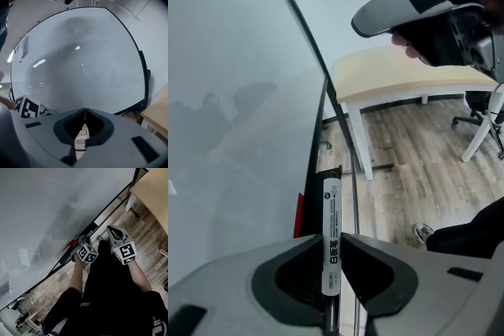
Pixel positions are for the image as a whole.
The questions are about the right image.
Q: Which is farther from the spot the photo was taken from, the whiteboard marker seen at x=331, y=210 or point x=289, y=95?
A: point x=289, y=95
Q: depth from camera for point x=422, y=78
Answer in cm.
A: 38.2 centimetres
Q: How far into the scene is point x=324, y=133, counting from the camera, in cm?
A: 153.8 centimetres
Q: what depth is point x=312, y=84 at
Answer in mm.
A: 267 millimetres
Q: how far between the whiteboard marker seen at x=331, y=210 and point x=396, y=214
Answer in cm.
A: 91.5 centimetres
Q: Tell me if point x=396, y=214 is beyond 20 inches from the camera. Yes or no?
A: yes
